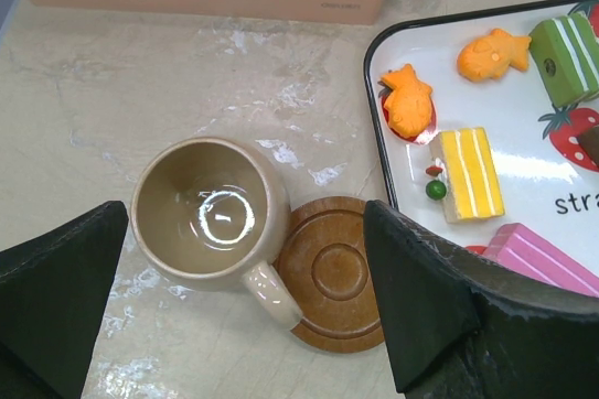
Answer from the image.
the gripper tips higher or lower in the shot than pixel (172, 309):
higher
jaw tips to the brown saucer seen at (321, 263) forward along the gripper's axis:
6.3 centimeters
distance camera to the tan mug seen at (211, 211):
32.8 centimeters
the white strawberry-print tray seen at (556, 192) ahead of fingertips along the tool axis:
10.1 centimeters
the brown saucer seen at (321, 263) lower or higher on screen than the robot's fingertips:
lower
